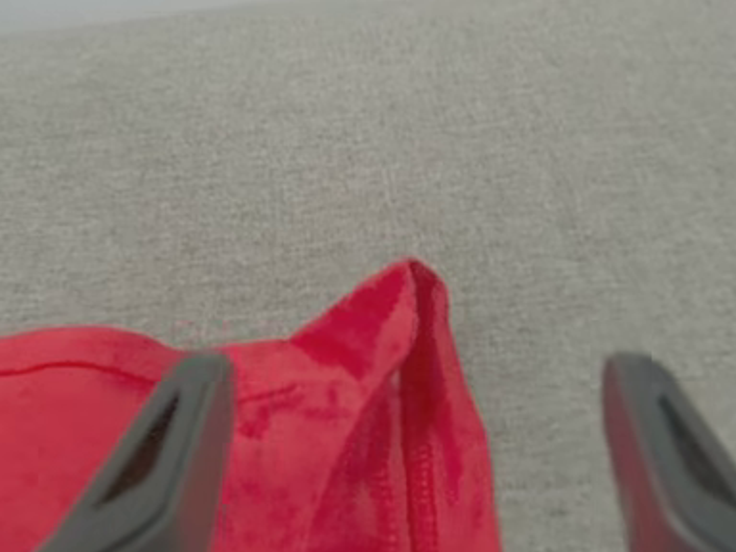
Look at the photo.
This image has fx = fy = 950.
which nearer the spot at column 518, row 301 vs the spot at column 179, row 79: spot at column 518, row 301
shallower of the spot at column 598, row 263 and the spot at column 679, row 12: spot at column 598, row 263
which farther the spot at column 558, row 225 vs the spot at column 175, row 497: spot at column 558, row 225
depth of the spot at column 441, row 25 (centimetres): 34.2
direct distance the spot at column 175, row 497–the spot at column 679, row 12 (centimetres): 30.3
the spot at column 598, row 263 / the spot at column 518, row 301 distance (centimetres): 2.4
